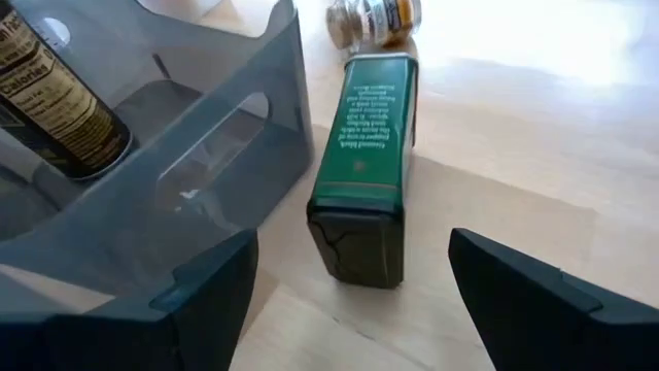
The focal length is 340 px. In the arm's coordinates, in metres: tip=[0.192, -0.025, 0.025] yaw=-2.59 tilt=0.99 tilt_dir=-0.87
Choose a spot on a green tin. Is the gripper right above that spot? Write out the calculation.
Green tin: pixel (366, 179)
Spot straight below the gripper: (359, 242)
Offset right in the image: about 0.004 m
Offset up in the image: about 0.015 m
Image right, in the arm's axes = (cos(yaw), sin(yaw)) = (cos(-2.59), sin(-2.59)) = (-0.852, -0.524)
Image up, in the arm's axes = (-sin(yaw), cos(yaw)) = (0.524, -0.852)
Move = offset right * image right + offset up * image up = 0.004 * (-0.852, -0.524) + 0.015 * (0.524, -0.852) = (0.004, -0.015) m
New position = tip + move = (0.192, -0.025) + (0.004, -0.015) = (0.196, -0.040) m
Distance to move = sqrt(0.004^2 + (-0.015)^2) = 0.016 m
Lined up (within 0.02 m)? 0.016 < 0.02, so yes
